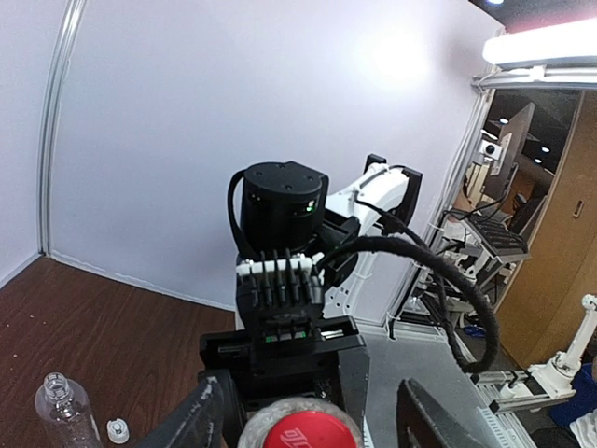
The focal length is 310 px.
How would the gripper need to translate, in its own coordinates, for its tips to touch the small bottle at (62,408)? Give it in cm. left 26.3 cm, down 17.9 cm, forward 6.6 cm
How would the gripper need to translate, in its own coordinates, for its tips to touch the small white cap at (117,427)? Give it in cm. left 27.7 cm, down 30.9 cm, forward 12.6 cm
Is the red cap at (308,428) less than 3 cm from where the fingers end? (Y/N) Y
